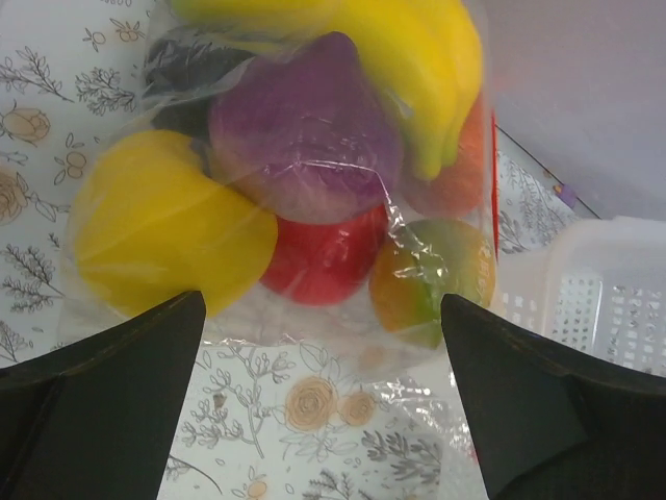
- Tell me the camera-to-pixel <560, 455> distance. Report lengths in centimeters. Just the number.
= 7.5
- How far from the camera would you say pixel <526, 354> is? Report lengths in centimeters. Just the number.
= 8.9
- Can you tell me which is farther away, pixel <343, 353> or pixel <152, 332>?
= pixel <343, 353>
